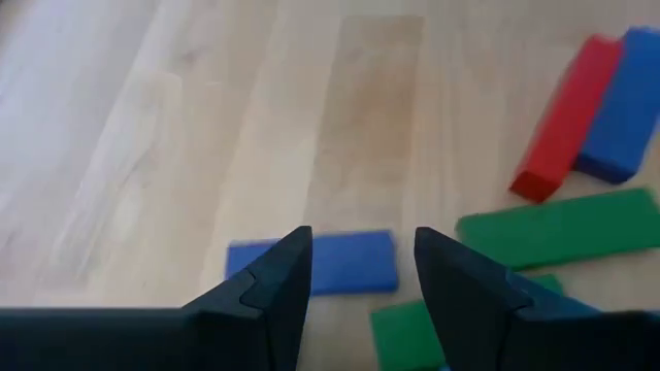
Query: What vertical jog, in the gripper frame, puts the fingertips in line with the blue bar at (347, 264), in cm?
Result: 2.3 cm down
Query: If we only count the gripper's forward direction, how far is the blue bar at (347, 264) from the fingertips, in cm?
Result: approx. 2.6 cm
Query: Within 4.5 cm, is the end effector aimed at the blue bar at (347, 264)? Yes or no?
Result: yes
